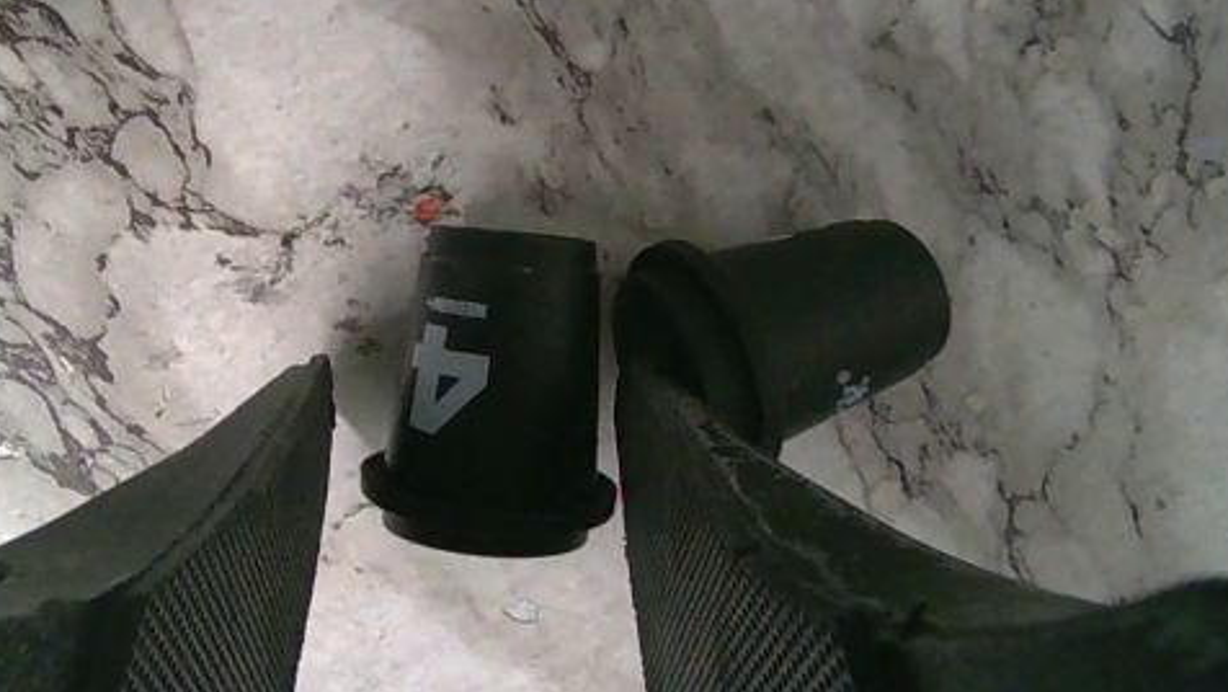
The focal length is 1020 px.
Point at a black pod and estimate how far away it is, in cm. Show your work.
Pixel: (491, 473)
Edges: (481, 554), (511, 233)
Apparent size = sqrt((511 - 481)**2 + (554 - 233)**2) = 322 px
True size ~ 4.2 cm
Depth = focal length * true size / apparent size = 1020 * 4.2 / 322 = 13.3 cm
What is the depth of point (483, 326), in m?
0.133
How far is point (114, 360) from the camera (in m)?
0.151
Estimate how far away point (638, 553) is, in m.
0.126
